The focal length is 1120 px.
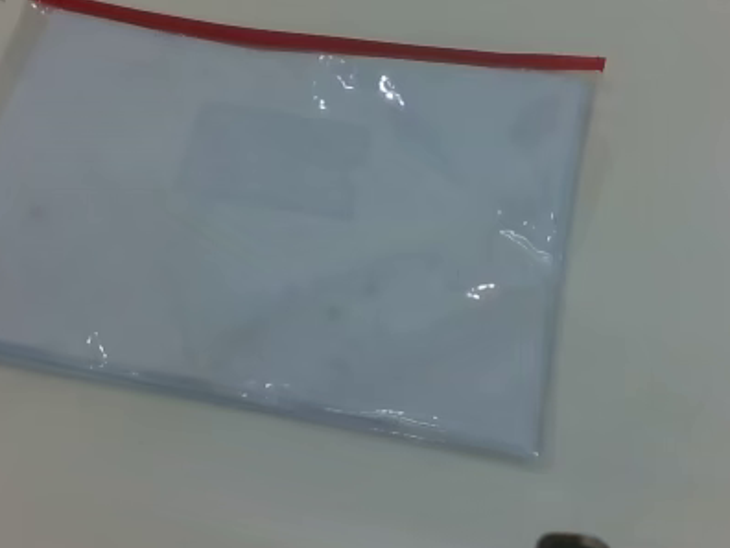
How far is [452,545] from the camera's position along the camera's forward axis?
0.475 meters

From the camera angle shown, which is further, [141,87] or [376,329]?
[141,87]

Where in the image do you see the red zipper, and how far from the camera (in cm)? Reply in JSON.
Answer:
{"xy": [317, 39], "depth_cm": 63.1}

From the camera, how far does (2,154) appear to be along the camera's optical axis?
58.0cm

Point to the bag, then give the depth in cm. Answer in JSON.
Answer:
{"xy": [259, 222], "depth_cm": 56.2}

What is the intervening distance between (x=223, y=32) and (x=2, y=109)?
0.126m

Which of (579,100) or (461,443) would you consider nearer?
(461,443)

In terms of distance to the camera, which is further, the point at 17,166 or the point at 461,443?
the point at 17,166

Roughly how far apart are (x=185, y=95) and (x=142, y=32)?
0.172 feet

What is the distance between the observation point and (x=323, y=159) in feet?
1.921

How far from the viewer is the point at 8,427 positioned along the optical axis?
501mm

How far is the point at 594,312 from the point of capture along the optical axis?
0.541 metres

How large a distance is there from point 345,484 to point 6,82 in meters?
0.292

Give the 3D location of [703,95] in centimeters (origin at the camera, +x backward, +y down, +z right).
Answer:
(-62.1, -9.8, 18.6)

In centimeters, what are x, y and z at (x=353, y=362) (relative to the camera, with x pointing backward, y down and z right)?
(-52.1, 4.1, -0.6)

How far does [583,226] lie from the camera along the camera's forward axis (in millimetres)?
569

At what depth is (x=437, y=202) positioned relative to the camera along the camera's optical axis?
0.573 meters

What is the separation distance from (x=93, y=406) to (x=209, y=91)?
0.192 metres

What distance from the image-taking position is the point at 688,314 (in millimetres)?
543
